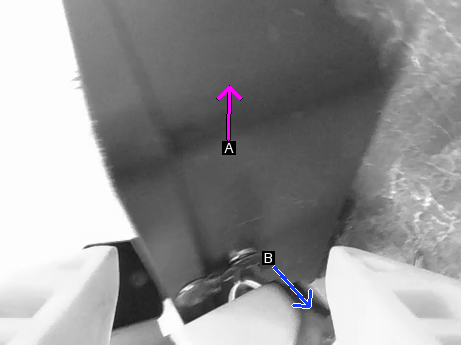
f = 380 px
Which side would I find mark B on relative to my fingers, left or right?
right
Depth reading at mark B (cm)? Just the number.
12.1
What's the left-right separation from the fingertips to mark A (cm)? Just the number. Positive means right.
0.1
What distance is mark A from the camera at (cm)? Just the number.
8.8
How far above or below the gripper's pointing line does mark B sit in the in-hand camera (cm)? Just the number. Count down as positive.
3.5
